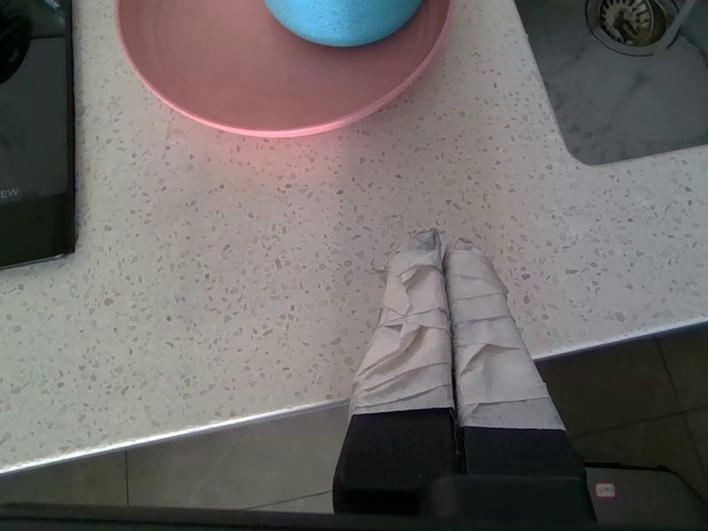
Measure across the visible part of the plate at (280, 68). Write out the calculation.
True span ≈ 16.6 cm
Endpoints: (133, 68), (425, 68)
Span in pixels = 425 - 133 = 292 px
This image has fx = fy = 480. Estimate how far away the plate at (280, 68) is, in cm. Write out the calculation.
Depth = focal length * true span / span in pixels = 480 * 16.6 / 292 = 27.3 cm
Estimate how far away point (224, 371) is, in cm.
25.8
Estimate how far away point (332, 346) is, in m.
0.26
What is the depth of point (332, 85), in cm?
29.8
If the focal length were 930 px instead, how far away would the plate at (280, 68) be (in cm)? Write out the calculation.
Depth = focal length * true span / span in pixels = 930 * 16.6 / 292 = 52.9 cm
